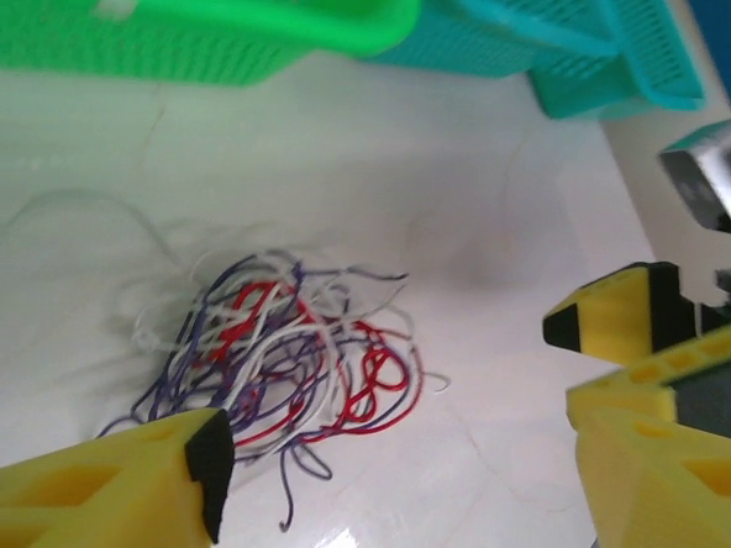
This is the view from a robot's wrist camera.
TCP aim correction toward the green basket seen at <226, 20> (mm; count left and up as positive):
56, 72
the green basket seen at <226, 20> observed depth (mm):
153
